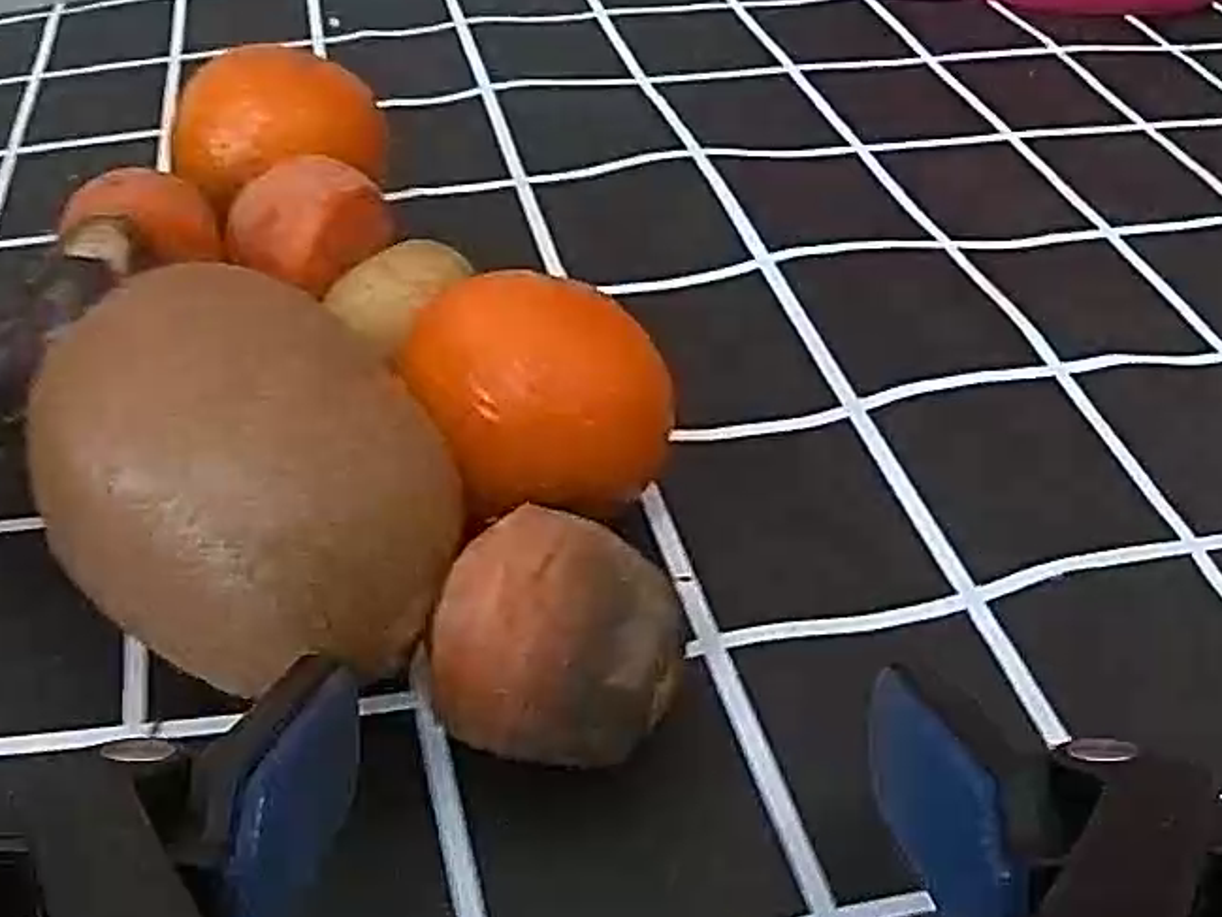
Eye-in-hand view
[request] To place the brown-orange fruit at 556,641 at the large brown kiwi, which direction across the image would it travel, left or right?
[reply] Left
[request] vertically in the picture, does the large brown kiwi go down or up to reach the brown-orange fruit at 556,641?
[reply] Down
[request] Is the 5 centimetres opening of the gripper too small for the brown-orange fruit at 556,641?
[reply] Nope
